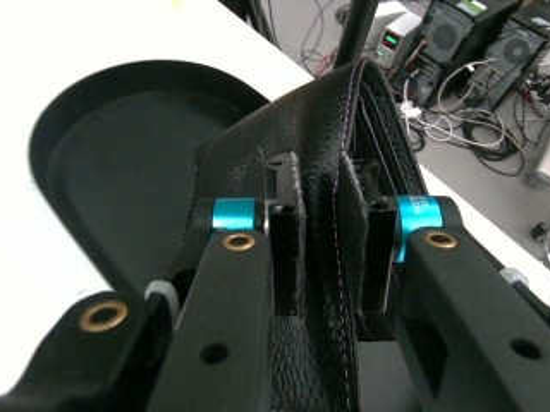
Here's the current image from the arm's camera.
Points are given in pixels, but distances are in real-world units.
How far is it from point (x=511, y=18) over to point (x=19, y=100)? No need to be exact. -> Best guess: 143 cm.
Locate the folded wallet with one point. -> (x=329, y=172)
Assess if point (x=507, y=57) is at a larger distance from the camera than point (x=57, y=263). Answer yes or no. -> Yes
